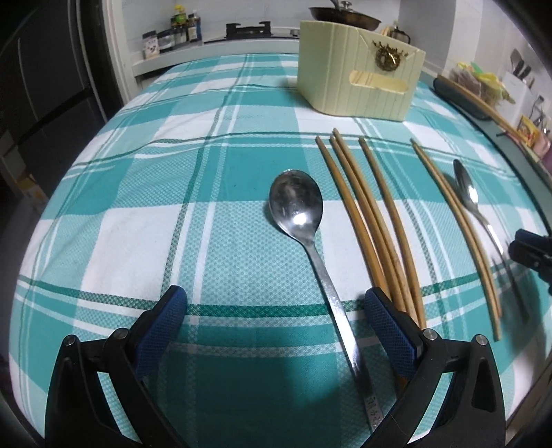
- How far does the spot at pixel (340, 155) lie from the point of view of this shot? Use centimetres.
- 18.4 cm
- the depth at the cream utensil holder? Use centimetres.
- 19.8 cm
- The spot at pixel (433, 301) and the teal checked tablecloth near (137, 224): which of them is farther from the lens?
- the teal checked tablecloth near (137, 224)
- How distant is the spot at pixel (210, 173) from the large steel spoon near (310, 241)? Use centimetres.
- 10.2 cm
